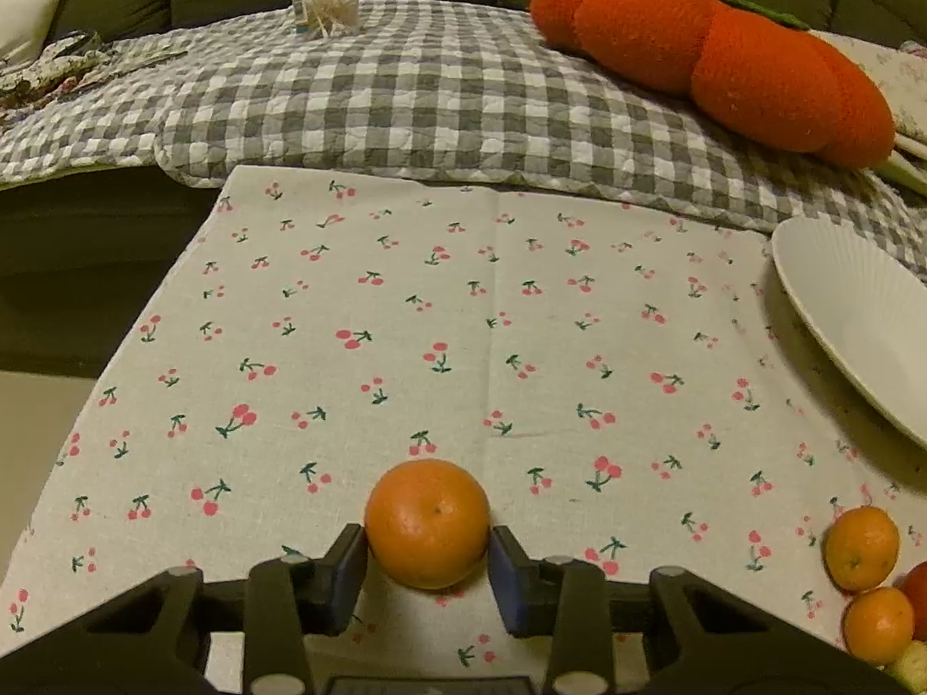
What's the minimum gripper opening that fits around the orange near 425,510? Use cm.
3.6

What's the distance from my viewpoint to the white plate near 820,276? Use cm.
25.8

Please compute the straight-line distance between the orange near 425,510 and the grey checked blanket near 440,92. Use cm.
29.5

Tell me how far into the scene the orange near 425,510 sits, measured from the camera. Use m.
0.144

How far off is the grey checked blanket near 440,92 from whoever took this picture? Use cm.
30.3

